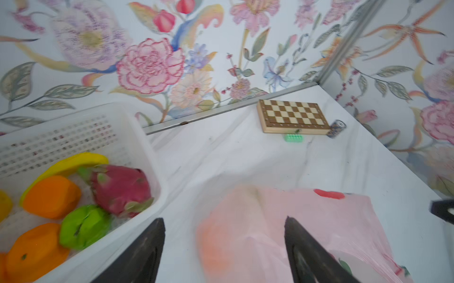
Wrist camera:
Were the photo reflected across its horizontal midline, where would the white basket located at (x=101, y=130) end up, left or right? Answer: left
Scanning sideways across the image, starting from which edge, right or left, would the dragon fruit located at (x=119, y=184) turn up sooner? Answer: left
